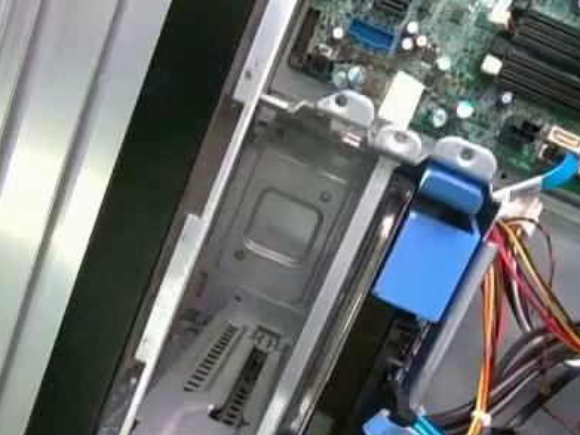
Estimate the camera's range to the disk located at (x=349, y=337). 175 millimeters
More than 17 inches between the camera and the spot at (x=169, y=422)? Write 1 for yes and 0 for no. 0
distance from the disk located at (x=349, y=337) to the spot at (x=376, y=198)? 43 millimeters
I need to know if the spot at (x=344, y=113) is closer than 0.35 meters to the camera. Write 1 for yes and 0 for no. 1
